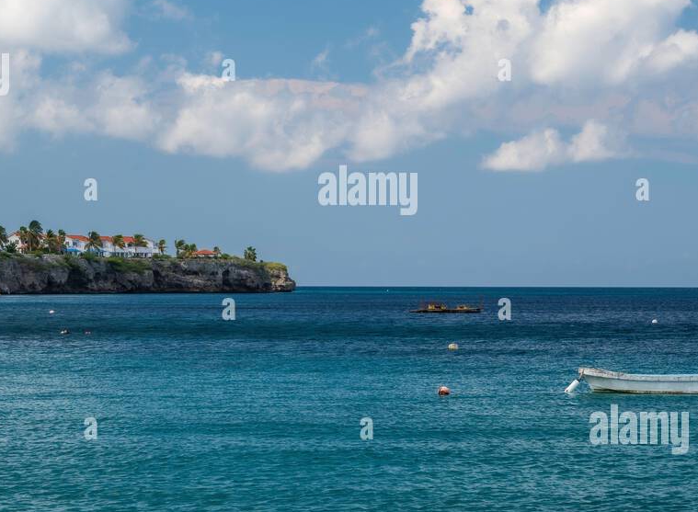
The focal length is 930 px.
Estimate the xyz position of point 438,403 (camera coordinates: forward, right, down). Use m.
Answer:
(57.07, 5.47, 9.01)

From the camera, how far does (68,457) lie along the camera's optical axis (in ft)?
132

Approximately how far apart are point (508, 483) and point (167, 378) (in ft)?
136

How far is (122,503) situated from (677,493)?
19.6 meters

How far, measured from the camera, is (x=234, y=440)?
1731 inches

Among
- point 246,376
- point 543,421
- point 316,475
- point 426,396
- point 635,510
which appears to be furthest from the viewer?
point 246,376

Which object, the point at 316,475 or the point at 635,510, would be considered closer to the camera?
the point at 635,510

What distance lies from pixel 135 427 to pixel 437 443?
15684 mm

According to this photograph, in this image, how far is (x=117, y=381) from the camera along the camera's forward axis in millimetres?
68476

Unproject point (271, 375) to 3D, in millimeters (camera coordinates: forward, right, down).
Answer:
(72946, -6008, 9330)

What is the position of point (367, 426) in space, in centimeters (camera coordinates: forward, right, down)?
(4665, 93, 854)

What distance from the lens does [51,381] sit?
2690 inches

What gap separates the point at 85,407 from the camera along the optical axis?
55.1m

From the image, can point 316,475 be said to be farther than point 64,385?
No

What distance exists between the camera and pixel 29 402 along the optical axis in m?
57.5

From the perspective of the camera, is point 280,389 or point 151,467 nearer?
point 151,467

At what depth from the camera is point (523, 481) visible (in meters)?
35.2

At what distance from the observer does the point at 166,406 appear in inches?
2198

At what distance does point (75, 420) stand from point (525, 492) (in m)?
26.8

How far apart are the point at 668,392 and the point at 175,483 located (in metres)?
38.1

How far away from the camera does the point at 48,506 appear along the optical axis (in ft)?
105

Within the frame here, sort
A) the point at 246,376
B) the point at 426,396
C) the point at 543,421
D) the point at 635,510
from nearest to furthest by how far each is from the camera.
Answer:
the point at 635,510 → the point at 543,421 → the point at 426,396 → the point at 246,376

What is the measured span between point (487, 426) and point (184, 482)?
18.4 meters
